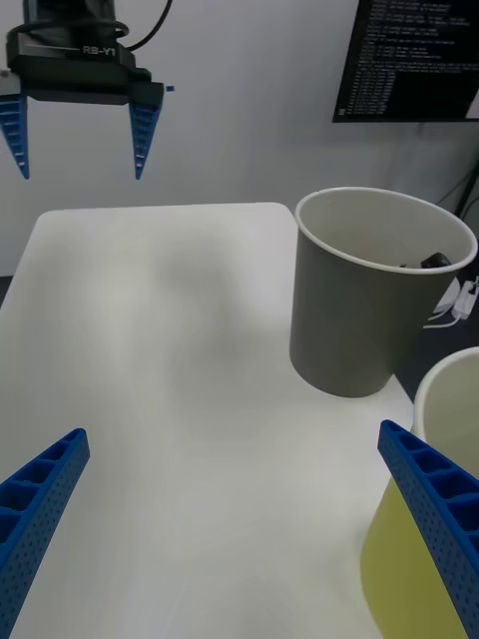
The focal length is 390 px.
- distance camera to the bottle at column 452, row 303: not in this picture
- the point at column 343, row 615 distance from the point at column 425, row 160: 216.5 cm
- dark monitor (x, y): column 414, row 60
- gray bin (x, y): column 345, row 319
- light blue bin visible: N
